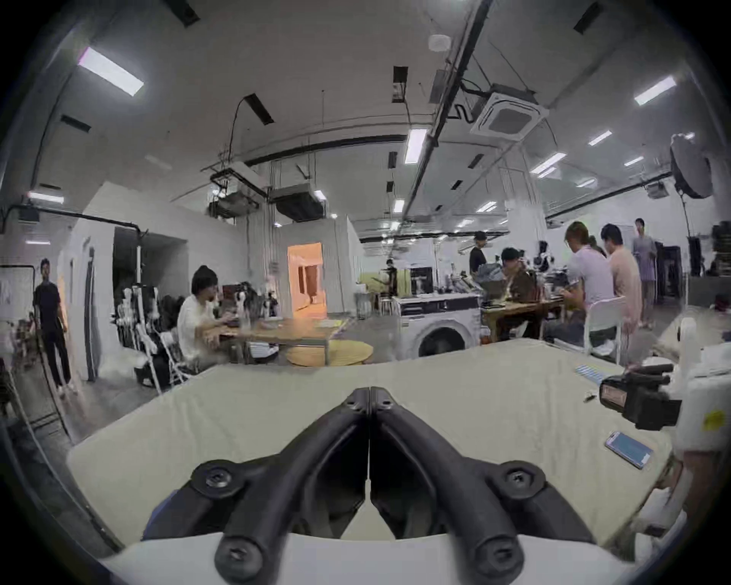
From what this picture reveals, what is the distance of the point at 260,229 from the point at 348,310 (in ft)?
11.644

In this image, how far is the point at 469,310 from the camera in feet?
4.559

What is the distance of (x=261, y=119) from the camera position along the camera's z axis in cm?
372.7

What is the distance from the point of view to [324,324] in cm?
144.6

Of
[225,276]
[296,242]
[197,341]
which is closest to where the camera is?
[197,341]

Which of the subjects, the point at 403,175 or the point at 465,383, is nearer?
the point at 465,383

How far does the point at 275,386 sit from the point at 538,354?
125.8 cm

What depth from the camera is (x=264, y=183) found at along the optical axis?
4.019 metres

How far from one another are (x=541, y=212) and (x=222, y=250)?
926.4 cm

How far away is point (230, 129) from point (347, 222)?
4.356 meters

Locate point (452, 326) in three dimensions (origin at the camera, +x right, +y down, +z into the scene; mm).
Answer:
(593, 225, 1400)

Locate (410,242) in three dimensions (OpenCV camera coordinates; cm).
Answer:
(175.2, -196.4, 816.5)

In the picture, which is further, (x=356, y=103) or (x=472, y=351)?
(x=356, y=103)

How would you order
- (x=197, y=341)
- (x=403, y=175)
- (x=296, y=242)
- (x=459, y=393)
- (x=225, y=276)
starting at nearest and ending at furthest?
(x=459, y=393) → (x=197, y=341) → (x=225, y=276) → (x=296, y=242) → (x=403, y=175)

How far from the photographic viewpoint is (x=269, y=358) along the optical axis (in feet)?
9.025

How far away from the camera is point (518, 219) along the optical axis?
5.289 m

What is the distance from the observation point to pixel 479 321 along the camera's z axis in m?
1.390

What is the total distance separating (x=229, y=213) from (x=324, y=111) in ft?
12.148

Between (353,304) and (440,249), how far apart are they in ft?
14.138

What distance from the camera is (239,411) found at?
0.612 meters

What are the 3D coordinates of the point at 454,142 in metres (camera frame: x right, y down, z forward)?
(2.736, -4.673, 5.295)

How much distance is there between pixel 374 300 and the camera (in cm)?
704.1
